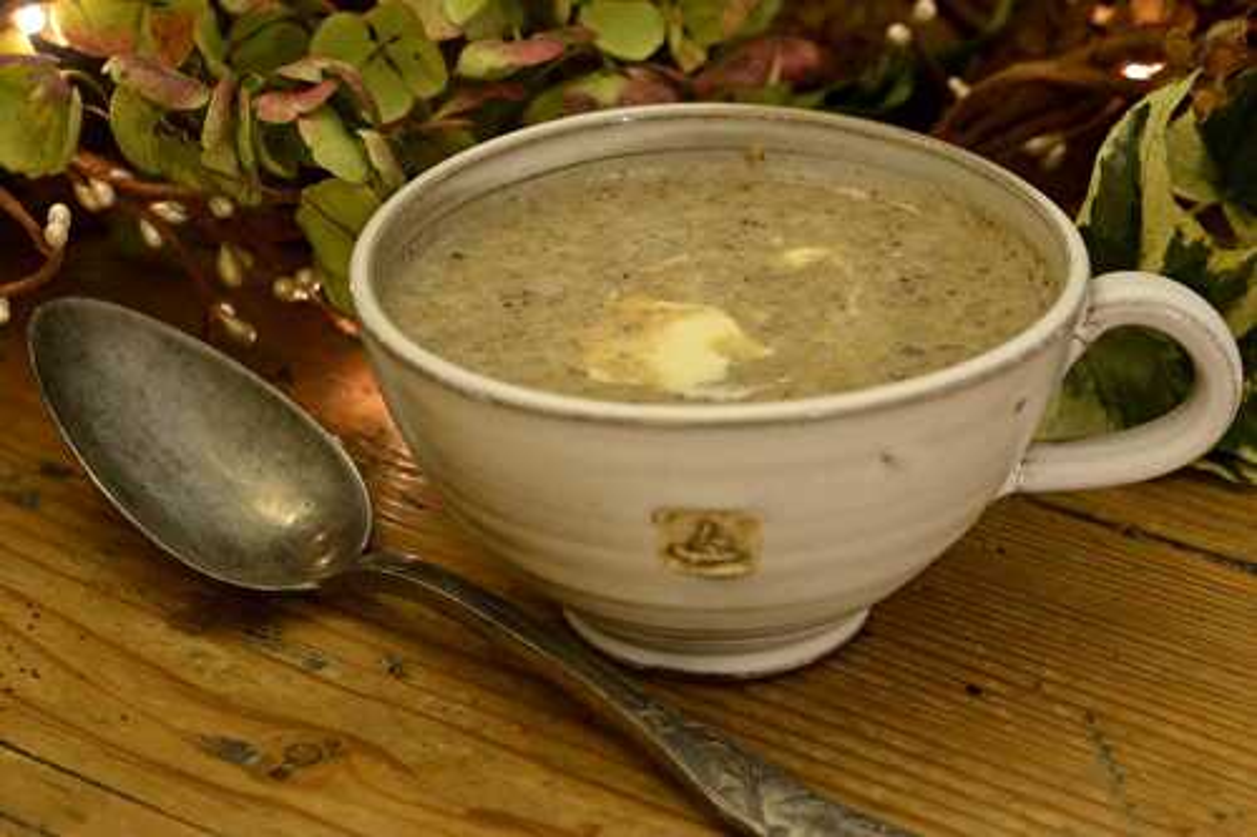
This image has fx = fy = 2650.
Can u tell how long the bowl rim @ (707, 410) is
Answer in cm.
11.6
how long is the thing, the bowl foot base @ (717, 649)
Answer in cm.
5.0
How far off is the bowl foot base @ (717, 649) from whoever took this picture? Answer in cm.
45.8
